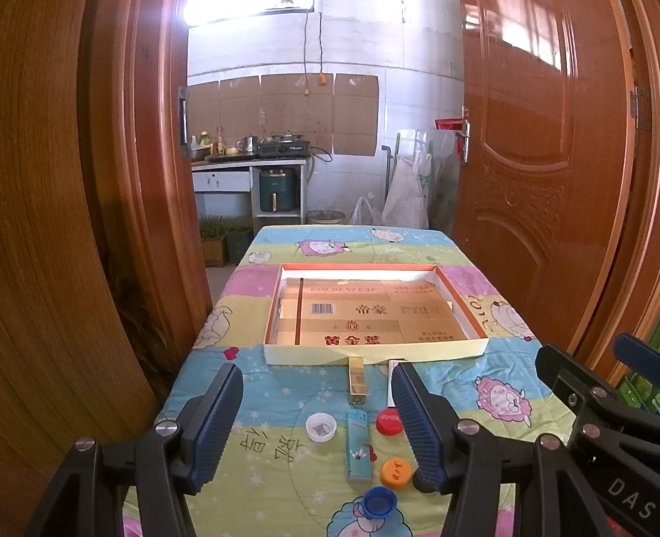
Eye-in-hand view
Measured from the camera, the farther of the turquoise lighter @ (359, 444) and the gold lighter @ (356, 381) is the gold lighter.
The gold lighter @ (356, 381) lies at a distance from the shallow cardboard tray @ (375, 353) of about 5.0 cm.
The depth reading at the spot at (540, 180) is 66.8 cm.
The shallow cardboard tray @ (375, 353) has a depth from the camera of 35.4 cm.
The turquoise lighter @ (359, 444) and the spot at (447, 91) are 254.2 cm apart.
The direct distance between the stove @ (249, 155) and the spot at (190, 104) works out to 93.1 cm.
